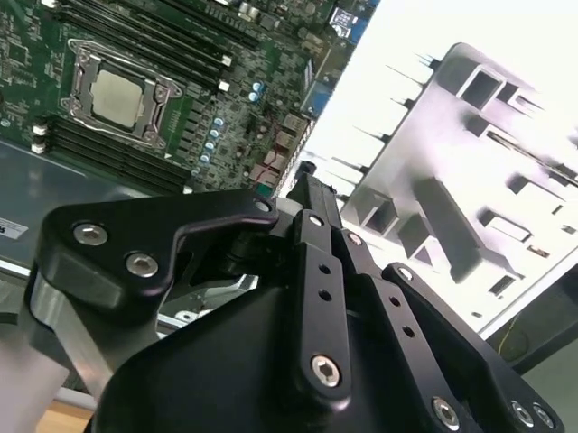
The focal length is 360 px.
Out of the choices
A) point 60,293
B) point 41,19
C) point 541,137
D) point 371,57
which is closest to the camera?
point 60,293

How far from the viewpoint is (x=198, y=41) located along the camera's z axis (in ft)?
0.993

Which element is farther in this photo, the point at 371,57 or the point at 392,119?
the point at 392,119

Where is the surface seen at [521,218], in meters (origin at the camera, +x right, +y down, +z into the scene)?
(0.261, 0.006, 0.396)

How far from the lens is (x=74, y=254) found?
0.068 meters

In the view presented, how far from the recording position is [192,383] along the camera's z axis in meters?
0.059

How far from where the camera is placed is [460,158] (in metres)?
0.363

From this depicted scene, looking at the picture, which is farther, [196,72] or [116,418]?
[196,72]

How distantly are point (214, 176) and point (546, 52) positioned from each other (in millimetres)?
329

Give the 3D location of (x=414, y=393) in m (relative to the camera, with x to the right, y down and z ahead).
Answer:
(0.024, 0.035, 0.068)

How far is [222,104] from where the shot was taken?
332mm

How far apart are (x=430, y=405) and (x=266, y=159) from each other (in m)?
0.281

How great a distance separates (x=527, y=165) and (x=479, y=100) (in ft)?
0.370

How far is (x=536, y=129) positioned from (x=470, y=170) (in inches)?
2.71

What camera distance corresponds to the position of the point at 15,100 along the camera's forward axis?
0.336 m

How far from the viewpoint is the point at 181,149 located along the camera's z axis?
35.0 centimetres

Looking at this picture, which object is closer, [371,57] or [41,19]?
[371,57]

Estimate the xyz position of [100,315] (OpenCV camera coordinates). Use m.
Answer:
(-0.037, 0.020, 0.071)

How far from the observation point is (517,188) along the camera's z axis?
0.371 m

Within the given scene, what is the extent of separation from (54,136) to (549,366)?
220.4cm

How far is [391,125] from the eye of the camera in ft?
1.162

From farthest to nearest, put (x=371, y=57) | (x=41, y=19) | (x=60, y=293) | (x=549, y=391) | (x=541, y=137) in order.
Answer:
(x=549, y=391) → (x=541, y=137) → (x=41, y=19) → (x=371, y=57) → (x=60, y=293)

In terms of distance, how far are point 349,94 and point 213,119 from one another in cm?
19.4
